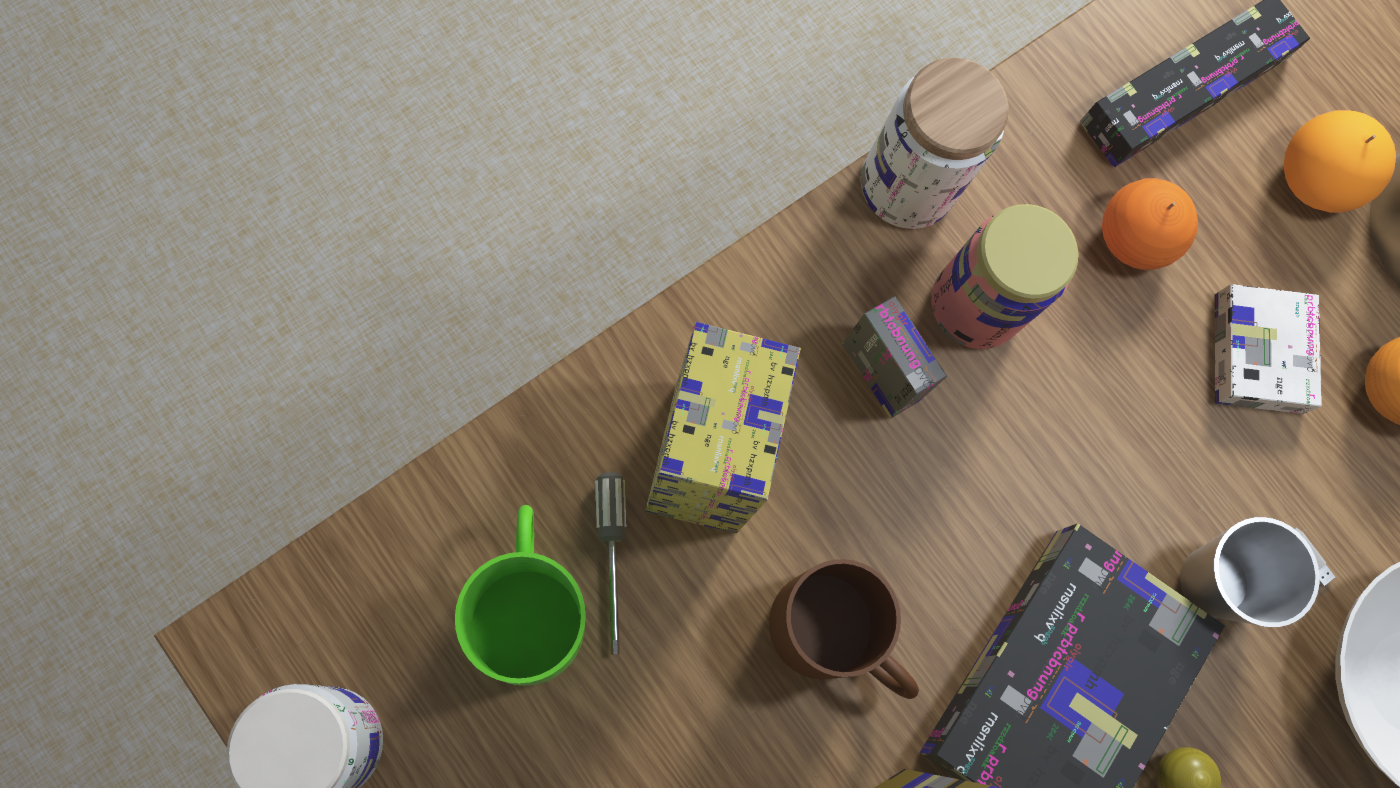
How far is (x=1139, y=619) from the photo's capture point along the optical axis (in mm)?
907

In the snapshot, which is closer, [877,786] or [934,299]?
[877,786]

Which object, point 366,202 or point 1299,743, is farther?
point 366,202

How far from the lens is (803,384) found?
97.0 centimetres

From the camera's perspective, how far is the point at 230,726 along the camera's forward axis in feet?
2.873

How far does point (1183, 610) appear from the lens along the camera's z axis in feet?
2.990

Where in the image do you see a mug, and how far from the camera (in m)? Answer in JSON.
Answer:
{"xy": [840, 625], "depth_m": 0.926}

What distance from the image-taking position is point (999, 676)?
88.8 centimetres

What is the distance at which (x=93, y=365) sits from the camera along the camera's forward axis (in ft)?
5.874

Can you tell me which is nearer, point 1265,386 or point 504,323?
point 1265,386

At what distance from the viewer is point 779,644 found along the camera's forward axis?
0.895 m

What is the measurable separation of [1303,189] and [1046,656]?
0.430 m

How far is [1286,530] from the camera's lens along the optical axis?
90.0cm

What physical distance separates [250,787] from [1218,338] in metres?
0.764

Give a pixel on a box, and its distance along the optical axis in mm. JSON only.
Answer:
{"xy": [893, 357], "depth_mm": 899}

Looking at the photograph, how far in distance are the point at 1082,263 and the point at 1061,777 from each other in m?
0.394

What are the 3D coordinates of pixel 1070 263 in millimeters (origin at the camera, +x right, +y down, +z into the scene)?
(253, -89, 877)

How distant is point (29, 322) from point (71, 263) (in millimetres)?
100

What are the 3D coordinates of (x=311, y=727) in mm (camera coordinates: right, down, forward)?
(-228, 196, 755)
